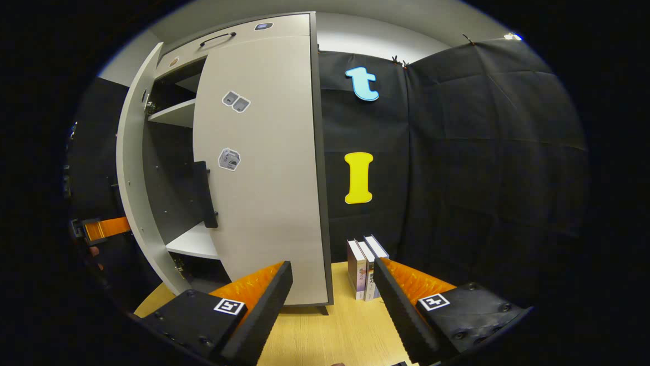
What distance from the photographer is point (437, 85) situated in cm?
72.7

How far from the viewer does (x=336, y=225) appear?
1.01 meters

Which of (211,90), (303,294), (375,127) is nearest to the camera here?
(211,90)

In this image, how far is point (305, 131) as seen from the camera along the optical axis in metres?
0.31

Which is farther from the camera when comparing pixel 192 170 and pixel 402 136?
pixel 402 136

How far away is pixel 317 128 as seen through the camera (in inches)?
12.36

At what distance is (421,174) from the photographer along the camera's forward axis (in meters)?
0.96

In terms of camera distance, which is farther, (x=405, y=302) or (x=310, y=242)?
(x=310, y=242)

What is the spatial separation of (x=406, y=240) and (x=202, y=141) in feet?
4.09

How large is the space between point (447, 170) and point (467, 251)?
0.50 m

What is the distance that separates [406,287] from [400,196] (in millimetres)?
1075

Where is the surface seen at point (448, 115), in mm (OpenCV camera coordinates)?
(651, -403, 713)

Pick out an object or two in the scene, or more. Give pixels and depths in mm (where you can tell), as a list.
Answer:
- books (361, 266): 489 mm
- wooden table (326, 334)

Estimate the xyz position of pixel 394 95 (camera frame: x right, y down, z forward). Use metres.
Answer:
(0.456, -0.656, 0.979)

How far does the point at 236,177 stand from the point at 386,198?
0.93 metres

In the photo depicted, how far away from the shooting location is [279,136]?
1.013 ft

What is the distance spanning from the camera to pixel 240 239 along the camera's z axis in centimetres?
33.2

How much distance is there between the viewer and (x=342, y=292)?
0.57m
